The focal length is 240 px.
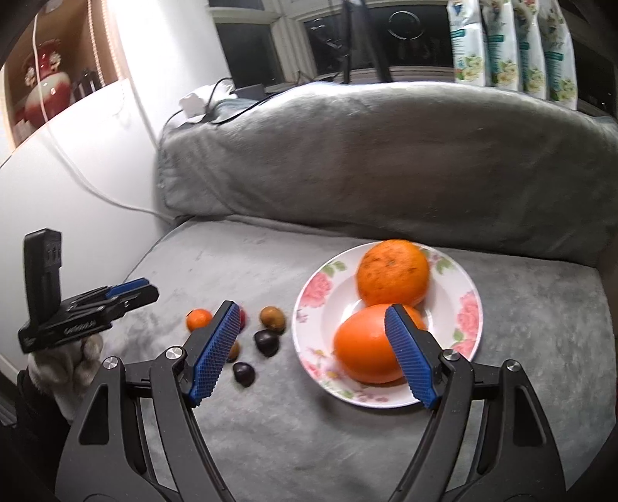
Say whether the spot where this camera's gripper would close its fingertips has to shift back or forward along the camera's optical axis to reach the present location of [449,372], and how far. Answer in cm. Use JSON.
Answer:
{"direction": "back", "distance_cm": 6.6}

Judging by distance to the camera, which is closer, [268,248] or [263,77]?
[268,248]

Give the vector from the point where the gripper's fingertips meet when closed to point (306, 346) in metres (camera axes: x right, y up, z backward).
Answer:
(-0.004, -0.055, -0.067)

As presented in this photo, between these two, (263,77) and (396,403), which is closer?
(396,403)

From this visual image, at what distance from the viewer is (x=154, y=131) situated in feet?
1.349

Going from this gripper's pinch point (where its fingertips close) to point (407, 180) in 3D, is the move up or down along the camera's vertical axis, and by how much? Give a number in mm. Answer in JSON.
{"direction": "up", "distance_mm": 107}

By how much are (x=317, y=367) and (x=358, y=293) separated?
78 millimetres

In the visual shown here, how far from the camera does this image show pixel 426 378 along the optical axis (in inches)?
2.59

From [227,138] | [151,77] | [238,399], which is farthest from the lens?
[151,77]

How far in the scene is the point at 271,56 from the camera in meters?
0.785

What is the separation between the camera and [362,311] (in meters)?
0.179

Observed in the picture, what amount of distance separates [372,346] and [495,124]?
0.770ft

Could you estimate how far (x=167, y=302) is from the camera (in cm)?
31.8

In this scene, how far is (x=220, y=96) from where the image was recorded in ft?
1.110

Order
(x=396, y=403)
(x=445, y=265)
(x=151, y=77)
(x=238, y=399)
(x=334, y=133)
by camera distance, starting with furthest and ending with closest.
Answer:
(x=151, y=77), (x=334, y=133), (x=445, y=265), (x=238, y=399), (x=396, y=403)

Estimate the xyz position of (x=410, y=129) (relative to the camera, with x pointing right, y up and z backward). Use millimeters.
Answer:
(101, 115, -207)

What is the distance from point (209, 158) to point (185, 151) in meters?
0.082

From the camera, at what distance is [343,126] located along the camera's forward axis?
232 millimetres

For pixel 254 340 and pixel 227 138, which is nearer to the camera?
pixel 254 340

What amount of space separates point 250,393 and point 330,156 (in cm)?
26.9

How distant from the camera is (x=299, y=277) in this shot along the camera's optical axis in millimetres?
298

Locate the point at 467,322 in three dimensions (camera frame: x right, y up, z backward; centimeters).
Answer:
(14.0, -7.1, -17.1)

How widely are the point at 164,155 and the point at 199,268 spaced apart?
0.273m

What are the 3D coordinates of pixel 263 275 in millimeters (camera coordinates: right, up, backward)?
(-64, -43, -316)

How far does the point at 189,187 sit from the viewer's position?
1.453ft

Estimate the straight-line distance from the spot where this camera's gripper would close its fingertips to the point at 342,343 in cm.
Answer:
6.0

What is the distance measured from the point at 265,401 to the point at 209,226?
0.369 metres
